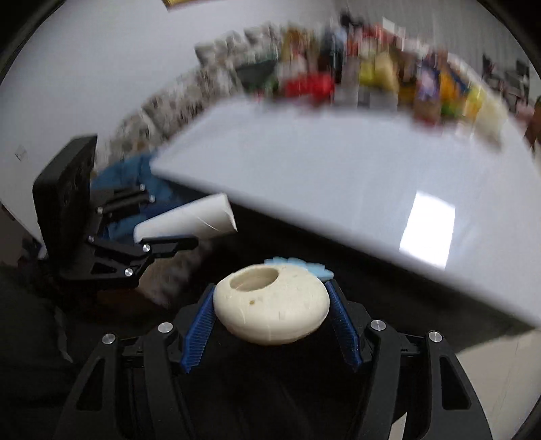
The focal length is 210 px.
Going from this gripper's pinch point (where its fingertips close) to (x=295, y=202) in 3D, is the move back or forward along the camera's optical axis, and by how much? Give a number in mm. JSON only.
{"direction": "forward", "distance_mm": 80}

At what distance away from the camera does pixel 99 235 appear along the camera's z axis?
147 mm

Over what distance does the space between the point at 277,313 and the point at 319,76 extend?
1.307ft

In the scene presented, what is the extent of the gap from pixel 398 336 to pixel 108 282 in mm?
188

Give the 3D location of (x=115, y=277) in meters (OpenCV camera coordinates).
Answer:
(-0.121, 0.033, 0.125)

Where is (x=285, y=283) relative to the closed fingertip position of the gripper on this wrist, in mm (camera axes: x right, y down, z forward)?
(5, -14, -35)

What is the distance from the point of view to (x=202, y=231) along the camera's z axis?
182 millimetres

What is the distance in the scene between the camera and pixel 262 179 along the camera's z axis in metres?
0.245

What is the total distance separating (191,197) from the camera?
34.7 cm

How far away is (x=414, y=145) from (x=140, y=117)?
1489 millimetres

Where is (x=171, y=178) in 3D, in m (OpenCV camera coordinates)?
(-0.186, -0.103, 0.340)

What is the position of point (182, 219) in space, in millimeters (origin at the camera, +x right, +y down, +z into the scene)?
(-82, -14, 178)

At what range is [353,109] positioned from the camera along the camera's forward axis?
289mm

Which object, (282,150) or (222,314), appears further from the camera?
(282,150)

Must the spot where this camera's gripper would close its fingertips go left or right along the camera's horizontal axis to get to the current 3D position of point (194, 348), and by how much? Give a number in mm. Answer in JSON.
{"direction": "left", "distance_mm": 32}

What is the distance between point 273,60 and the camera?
0.384 m

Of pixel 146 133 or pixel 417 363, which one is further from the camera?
pixel 146 133

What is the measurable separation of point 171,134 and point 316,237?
4.775 feet

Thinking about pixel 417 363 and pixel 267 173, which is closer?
pixel 417 363

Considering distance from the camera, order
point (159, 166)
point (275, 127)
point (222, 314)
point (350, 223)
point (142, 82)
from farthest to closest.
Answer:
point (142, 82) > point (159, 166) > point (275, 127) > point (350, 223) > point (222, 314)

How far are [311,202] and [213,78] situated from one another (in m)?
1.686

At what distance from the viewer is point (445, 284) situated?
0.120 meters

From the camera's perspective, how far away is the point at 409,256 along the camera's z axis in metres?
0.142

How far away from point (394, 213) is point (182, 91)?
1604 mm

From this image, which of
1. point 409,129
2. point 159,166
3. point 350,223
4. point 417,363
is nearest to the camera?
point 417,363

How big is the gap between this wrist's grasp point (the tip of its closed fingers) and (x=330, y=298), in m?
0.041

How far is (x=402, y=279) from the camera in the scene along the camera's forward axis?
14.5cm
